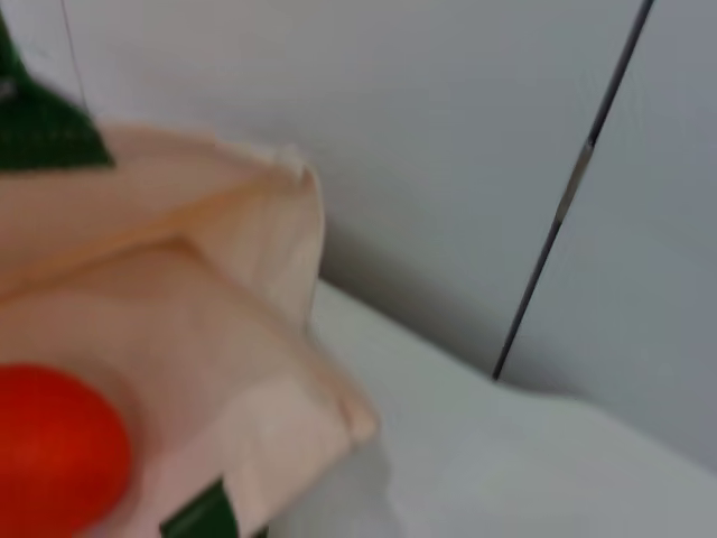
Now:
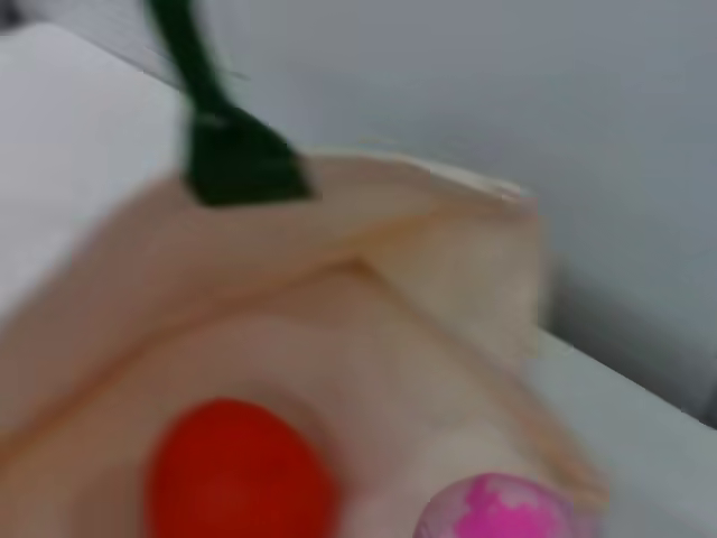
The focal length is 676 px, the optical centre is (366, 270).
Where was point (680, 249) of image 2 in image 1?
[481, 233]
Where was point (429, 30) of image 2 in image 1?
[261, 21]
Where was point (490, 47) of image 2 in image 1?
[316, 40]
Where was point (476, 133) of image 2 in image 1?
[308, 123]
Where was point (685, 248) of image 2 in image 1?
[485, 232]
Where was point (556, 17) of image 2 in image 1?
[371, 16]
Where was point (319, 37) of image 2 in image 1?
[156, 20]
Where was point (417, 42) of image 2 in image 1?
[250, 31]
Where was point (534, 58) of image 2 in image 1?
[355, 54]
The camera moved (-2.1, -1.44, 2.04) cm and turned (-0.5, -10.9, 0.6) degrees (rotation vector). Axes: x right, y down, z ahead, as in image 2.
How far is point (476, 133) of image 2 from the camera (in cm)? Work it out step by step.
Match in image 1: (308, 123)
Lens distortion: small
Corrected for the turn = (308, 123) rotated by (0.5, 10.9, -0.6) degrees = (435, 116)
Parallax in x = 435 - 476 = -41 px
Pixels from centre = 435 - 366 = 69 px
Depth = (focal length * move right - pixels from centre * move ahead) / parallax = (676 * (-2.1) - 69 * 2.04) / (-41) = (-1419.6 - 140.76) / (-41) = -1560.36 / (-41) = 38.1 cm
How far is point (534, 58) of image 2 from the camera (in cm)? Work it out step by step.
Match in image 1: (355, 54)
Lens distortion: small
Corrected for the turn = (355, 54) rotated by (0.5, 10.9, -0.6) degrees = (483, 44)
Parallax in x = 483 - 534 = -51 px
Pixels from centre = 483 - 366 = 117 px
Depth = (focal length * move right - pixels from centre * move ahead) / parallax = (676 * (-2.1) - 117 * 2.04) / (-51) = (-1419.6 - 238.68) / (-51) = -1658.28 / (-51) = 32.5 cm
